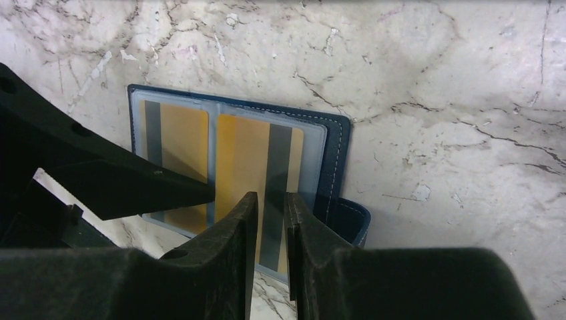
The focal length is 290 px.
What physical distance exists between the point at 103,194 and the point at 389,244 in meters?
0.155

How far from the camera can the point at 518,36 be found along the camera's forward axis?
100mm

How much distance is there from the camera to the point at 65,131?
0.136 metres

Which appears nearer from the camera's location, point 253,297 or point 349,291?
point 349,291

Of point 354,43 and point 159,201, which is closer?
point 354,43

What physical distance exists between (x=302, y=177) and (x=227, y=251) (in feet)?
0.263

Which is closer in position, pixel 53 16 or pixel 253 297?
pixel 253 297

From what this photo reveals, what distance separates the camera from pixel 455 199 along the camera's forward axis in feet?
0.398

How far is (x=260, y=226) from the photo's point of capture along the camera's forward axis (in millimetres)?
171

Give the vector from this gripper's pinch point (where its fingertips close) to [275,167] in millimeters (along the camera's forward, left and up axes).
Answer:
(8, -2, 16)

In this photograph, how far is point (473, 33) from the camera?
0.106 m

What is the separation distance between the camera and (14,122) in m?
0.122

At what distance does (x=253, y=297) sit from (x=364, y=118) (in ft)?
0.459

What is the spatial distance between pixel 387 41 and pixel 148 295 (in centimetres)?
12.4

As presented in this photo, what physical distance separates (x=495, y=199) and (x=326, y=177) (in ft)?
0.233

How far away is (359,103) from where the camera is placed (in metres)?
0.132

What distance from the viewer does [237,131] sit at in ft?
0.538

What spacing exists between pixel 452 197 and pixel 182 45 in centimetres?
16.9

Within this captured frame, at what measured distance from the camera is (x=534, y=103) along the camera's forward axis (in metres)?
0.102

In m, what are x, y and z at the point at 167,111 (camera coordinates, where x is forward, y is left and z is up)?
(0.182, 0.074, 0.032)

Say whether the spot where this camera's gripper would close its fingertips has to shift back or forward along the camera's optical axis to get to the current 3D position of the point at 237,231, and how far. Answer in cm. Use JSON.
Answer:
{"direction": "back", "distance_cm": 5.6}

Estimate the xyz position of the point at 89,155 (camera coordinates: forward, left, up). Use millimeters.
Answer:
(141, 96, 3)

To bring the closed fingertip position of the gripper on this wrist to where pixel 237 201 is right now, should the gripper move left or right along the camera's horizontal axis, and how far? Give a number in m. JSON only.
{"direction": "left", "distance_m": 0.022}

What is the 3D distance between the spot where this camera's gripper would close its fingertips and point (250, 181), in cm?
2.3

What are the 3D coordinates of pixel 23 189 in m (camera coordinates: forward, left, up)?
(0.138, 0.127, -0.013)

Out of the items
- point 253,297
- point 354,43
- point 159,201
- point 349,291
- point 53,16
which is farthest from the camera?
point 53,16

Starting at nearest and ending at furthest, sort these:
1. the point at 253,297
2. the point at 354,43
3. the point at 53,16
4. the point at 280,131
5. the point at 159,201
the point at 354,43 → the point at 280,131 → the point at 159,201 → the point at 253,297 → the point at 53,16
